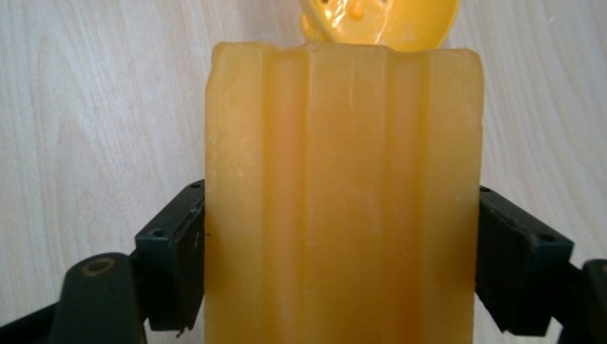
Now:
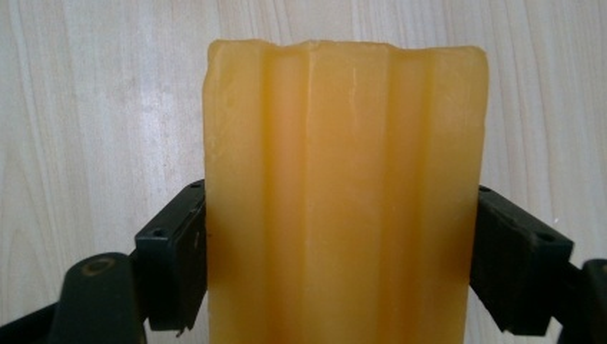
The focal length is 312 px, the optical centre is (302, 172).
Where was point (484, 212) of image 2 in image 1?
on the gripper
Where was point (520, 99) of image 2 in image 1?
out of view
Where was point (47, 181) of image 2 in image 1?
out of view
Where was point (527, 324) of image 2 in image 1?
on the gripper
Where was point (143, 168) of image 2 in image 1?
out of view
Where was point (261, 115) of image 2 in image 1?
moved
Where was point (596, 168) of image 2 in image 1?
out of view
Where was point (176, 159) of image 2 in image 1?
out of view
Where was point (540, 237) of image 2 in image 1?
on the gripper
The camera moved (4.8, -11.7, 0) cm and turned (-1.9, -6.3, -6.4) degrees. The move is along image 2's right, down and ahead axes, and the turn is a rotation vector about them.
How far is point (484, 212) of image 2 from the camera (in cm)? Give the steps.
Same point in image 1: it moves with the camera, so can't triangulate
Depth ~ 7.7 cm
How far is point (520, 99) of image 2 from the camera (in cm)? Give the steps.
Same point in image 1: out of view, so can't triangulate
Depth ~ 18.2 cm
